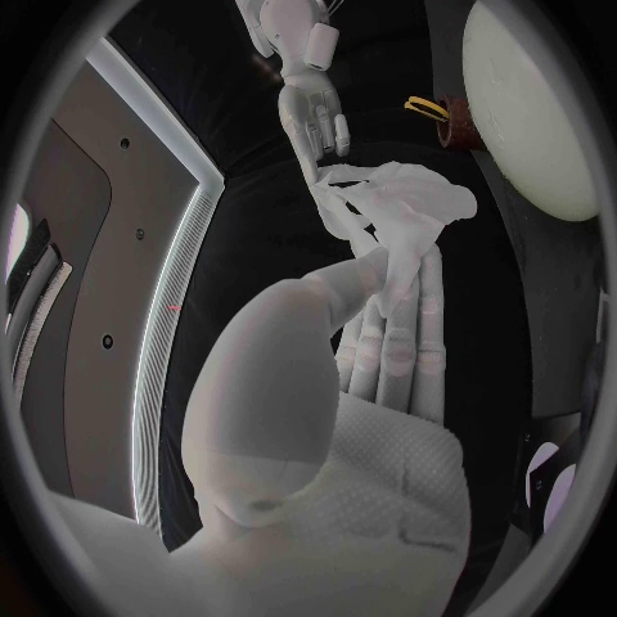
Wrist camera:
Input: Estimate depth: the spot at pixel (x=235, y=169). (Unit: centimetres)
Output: The camera is 123.8 centimetres from the spot at pixel (x=235, y=169).
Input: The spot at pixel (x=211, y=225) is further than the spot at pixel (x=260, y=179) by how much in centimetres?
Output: About 16.3 centimetres further away.
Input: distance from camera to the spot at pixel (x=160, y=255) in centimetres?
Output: Estimated at 96.6 centimetres.
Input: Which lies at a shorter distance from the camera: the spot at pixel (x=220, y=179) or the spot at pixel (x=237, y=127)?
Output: Going with the spot at pixel (x=237, y=127).
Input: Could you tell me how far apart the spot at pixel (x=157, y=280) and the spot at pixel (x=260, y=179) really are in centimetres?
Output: Close to 95.1 centimetres.
